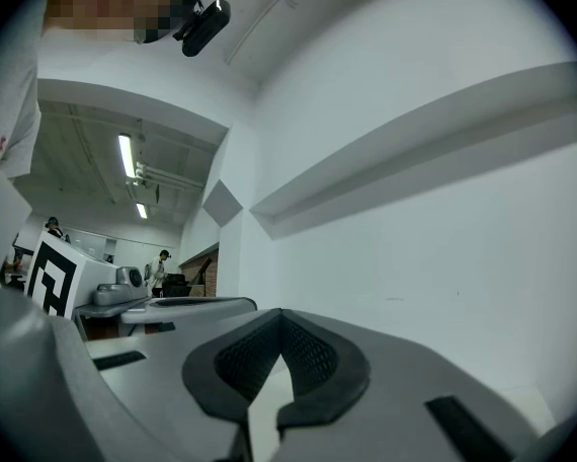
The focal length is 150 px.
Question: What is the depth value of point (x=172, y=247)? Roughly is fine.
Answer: Estimated at 469 cm.

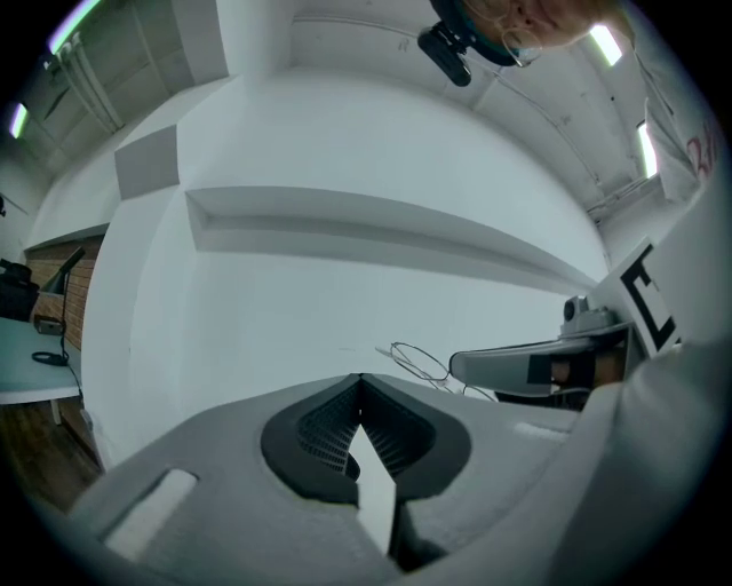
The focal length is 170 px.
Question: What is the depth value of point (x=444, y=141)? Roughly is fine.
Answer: Estimated at 65 cm.

